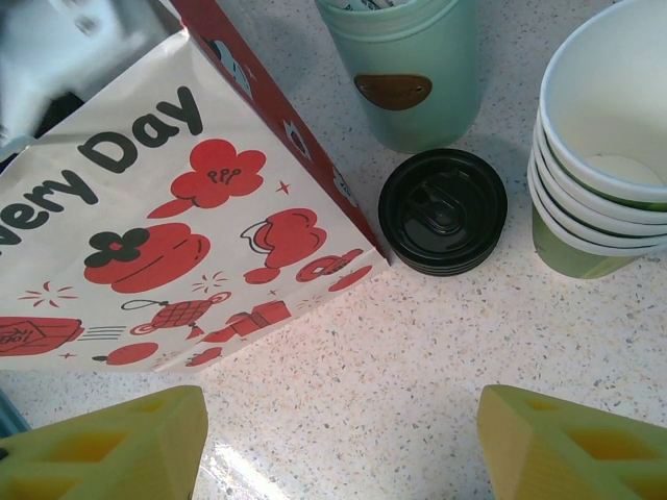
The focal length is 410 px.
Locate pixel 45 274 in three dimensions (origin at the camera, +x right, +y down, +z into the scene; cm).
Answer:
(-12.3, 0.9, 17.1)

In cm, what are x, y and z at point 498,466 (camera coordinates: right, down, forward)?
(3.4, 4.4, 8.3)

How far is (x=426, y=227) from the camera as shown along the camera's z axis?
30.6 centimetres

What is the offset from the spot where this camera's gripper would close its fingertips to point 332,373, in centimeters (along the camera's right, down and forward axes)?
(-0.3, 6.4, 24.5)

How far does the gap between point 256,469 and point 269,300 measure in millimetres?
149

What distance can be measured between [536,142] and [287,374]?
0.860 ft

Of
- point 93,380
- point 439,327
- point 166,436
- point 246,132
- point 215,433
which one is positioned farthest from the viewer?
point 93,380

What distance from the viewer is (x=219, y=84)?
12.9cm

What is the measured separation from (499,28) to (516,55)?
0.037 metres

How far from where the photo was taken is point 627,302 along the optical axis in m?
0.283

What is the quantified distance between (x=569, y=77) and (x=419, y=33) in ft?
0.360

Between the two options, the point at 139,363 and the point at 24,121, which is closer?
the point at 24,121

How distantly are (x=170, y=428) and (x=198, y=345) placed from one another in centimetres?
25.9

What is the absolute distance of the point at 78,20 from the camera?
0.366 feet

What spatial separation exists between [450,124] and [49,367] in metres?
0.338

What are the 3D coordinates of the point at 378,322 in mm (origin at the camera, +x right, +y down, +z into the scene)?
(36, 56, 338)

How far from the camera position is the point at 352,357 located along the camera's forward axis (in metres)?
0.337

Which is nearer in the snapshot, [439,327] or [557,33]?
[439,327]

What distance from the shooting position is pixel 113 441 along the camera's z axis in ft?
0.227

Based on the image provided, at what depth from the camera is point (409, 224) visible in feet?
1.019

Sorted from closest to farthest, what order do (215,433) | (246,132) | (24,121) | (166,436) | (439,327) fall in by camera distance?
1. (166,436)
2. (24,121)
3. (246,132)
4. (439,327)
5. (215,433)

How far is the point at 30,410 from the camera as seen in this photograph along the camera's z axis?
1.426 feet

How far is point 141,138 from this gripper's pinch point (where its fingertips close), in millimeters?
106

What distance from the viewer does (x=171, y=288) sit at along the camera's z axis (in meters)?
0.225

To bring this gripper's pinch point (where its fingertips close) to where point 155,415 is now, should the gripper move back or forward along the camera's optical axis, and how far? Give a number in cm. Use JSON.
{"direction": "back", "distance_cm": 1.8}

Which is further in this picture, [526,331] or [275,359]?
[275,359]

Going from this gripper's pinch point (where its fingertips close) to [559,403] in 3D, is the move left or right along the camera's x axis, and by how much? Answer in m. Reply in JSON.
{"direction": "right", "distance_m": 0.042}
